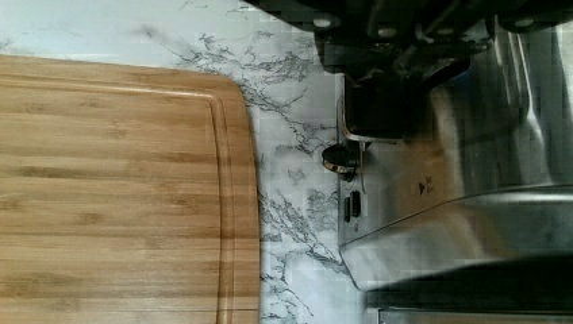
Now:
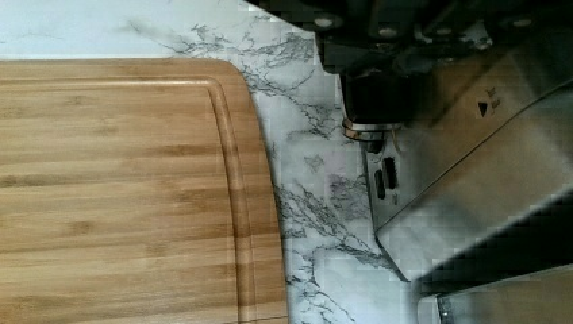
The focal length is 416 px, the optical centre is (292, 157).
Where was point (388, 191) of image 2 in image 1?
[352, 218]
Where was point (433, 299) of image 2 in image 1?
[375, 311]
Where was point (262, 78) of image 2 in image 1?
[259, 93]
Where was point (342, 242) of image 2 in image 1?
[311, 248]
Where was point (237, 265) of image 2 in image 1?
[220, 262]
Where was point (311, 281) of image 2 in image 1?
[281, 279]
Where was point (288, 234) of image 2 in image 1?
[266, 237]
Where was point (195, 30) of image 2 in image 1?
[202, 40]
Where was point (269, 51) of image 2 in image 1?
[268, 68]
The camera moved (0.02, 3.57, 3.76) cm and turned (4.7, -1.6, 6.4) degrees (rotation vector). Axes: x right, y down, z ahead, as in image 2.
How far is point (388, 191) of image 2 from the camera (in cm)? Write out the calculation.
In image 1: (352, 218)
Lens distortion: small
Corrected for the turn = (352, 218) rotated by (-4.7, 1.6, -6.4) degrees = (373, 246)
Parallax in y = 246 - 191 = 55 px
Pixels from centre = 246 - 157 = 89 px
Depth = (focal length * move down - pixels from centre * move ahead) / parallax = (416 * 3.57 - 89 * 3.76) / 55 = (1485.12 - 334.64) / 55 = 1150.48 / 55 = 20.9 cm
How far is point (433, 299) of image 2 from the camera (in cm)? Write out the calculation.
In image 1: (375, 311)
Lens distortion: small
Corrected for the turn = (375, 311) rotated by (-4.7, 1.6, -6.4) degrees = (410, 341)
Parallax in y = 341 - 299 = 42 px
Pixels from centre = 341 - 157 = 184 px
Depth = (focal length * move down - pixels from centre * move ahead) / parallax = (416 * 3.57 - 184 * 3.76) / 42 = (1485.12 - 691.84) / 42 = 793.28 / 42 = 18.9 cm
